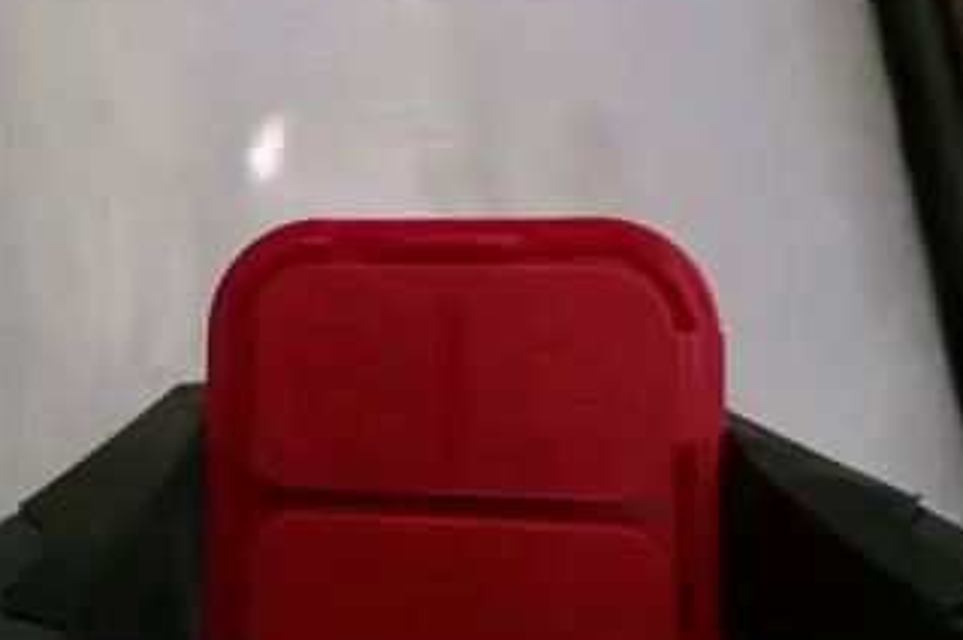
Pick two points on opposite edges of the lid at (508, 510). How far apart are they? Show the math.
Physical size ≈ 4.6 cm
Edge pixels: (209, 510), (716, 510)
Apparent size = 716 - 209 = 507 px
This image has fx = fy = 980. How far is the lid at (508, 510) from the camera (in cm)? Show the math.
Distance from the camera = focal length · physical size / apparent size = 980 · 4.6 / 507 = 8.9 cm
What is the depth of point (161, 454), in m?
0.09
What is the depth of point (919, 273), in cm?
31.3
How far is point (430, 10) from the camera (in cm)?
32.7
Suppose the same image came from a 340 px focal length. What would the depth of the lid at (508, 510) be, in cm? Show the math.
Distance from the camera = focal length · physical size / apparent size = 340 · 4.6 / 507 = 3.1 cm
